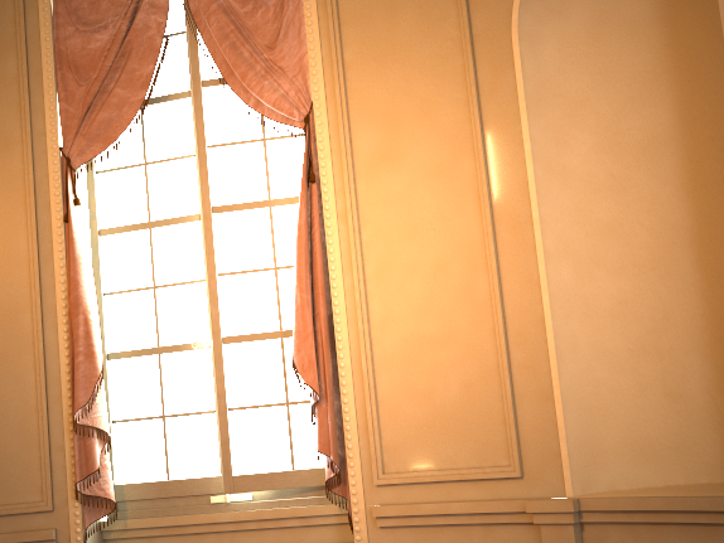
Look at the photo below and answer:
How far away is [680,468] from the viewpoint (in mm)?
4275

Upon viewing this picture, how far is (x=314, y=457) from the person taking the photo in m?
5.09

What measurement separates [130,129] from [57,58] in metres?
0.53

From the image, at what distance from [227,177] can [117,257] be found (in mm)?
725

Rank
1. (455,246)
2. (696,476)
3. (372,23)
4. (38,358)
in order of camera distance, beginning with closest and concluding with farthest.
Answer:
(696,476) < (455,246) < (372,23) < (38,358)

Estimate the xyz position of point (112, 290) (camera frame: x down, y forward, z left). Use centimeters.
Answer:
(9, 551, 123)

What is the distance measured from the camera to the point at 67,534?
5130mm

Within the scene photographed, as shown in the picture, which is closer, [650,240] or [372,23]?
[650,240]

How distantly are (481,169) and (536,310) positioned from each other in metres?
0.62

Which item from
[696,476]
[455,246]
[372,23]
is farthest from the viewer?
[372,23]

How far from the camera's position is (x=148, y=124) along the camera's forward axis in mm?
5554

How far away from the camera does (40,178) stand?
5.36m

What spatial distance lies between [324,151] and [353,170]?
179 mm

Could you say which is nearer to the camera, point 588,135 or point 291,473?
point 588,135

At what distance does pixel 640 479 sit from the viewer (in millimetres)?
4289

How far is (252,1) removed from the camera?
519 centimetres

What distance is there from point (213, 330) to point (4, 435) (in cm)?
110

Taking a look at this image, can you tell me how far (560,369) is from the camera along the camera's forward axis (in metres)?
4.25

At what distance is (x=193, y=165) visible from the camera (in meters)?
5.46

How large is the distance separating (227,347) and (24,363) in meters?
0.97

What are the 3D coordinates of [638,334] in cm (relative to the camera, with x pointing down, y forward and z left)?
(24, 436, -107)

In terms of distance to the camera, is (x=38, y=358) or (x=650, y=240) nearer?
(x=650, y=240)

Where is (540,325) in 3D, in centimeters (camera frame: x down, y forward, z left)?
(21, 430, -68)
